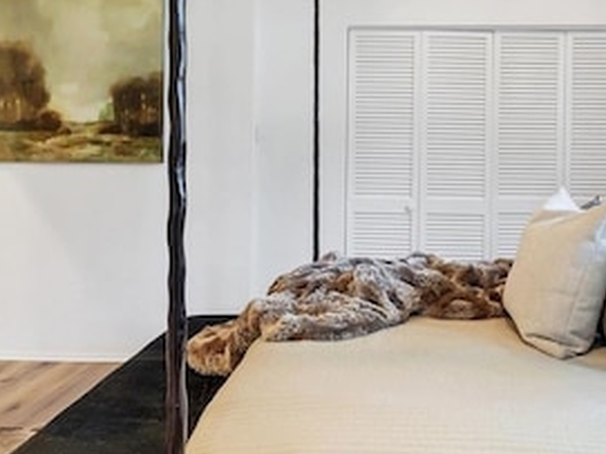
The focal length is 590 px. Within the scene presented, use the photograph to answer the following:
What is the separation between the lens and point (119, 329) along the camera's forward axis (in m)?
3.77

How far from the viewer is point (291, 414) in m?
1.17

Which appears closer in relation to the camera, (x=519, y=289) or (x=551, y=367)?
(x=551, y=367)

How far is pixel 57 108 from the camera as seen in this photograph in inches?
144

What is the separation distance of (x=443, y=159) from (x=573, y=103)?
0.87 meters

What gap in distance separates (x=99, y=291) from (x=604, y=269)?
119 inches

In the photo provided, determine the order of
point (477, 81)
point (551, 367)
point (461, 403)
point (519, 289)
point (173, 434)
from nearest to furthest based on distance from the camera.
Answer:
1. point (173, 434)
2. point (461, 403)
3. point (551, 367)
4. point (519, 289)
5. point (477, 81)

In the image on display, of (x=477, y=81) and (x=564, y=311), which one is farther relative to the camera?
(x=477, y=81)

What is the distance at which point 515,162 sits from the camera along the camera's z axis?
346 centimetres

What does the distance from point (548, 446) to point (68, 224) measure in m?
3.32

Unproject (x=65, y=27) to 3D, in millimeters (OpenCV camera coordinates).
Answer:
(-1383, -1206, 3578)

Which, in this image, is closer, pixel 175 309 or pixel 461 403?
pixel 175 309

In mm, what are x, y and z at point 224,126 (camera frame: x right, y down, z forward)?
(-447, -626, 3568)

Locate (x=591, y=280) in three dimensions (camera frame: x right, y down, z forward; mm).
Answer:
(790, 142, 1526)

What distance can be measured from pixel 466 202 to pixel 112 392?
2400mm

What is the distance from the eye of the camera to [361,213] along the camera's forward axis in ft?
12.0

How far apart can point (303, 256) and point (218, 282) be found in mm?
529

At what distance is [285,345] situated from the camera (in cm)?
167

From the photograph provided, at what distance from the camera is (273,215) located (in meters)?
3.72

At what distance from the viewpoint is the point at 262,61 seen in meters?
3.63

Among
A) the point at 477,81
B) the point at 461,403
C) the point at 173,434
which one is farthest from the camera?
the point at 477,81

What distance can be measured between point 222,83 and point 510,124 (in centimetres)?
178

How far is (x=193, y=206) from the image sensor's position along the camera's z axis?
360cm
